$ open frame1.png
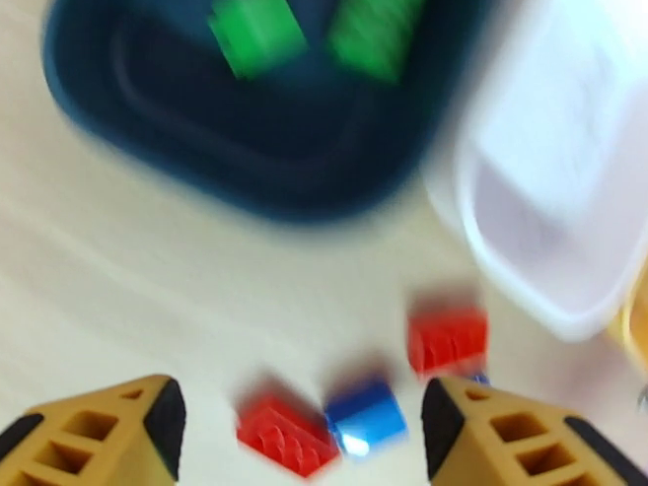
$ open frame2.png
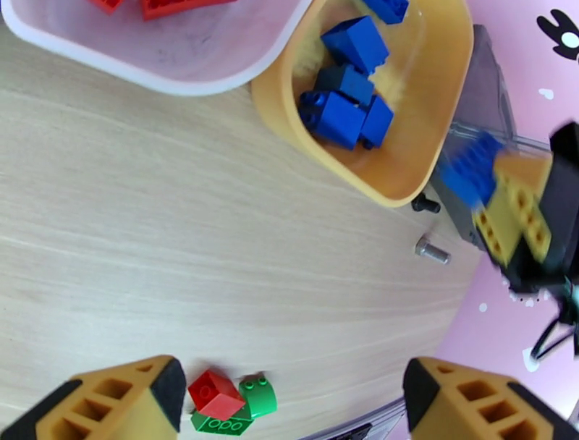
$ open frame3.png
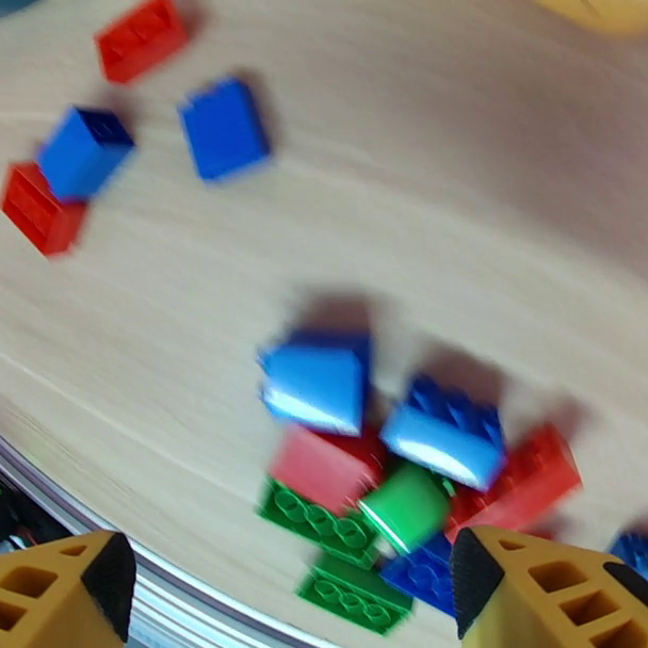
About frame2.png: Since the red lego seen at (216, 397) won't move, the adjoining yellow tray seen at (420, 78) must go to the left in the image to meet it.
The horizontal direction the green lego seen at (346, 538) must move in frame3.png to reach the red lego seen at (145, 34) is left.
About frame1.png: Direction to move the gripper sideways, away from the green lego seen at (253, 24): right.
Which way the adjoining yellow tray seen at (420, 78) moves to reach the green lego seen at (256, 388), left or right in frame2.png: left.
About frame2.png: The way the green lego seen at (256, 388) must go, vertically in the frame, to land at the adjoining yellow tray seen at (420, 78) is up.
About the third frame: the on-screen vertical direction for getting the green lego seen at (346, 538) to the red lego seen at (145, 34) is up
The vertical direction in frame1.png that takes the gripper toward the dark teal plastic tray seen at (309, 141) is up.
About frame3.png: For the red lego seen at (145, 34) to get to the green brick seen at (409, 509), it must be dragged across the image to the right.
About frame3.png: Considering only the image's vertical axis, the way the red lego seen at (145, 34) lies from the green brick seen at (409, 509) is up.
